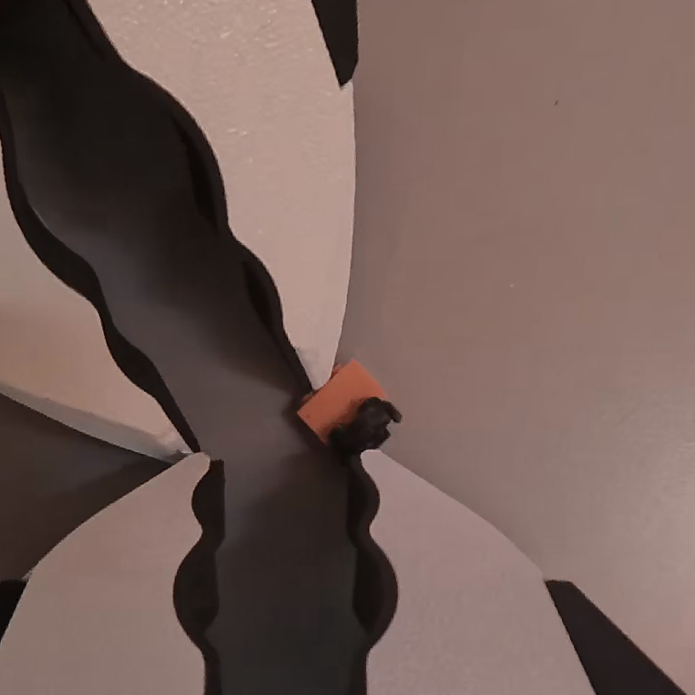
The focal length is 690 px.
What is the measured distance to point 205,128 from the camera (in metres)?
0.104

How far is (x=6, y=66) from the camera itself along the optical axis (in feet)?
0.544

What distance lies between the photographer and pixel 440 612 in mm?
84

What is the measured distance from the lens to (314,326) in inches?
4.98

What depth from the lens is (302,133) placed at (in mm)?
110

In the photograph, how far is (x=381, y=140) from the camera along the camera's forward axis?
160 mm
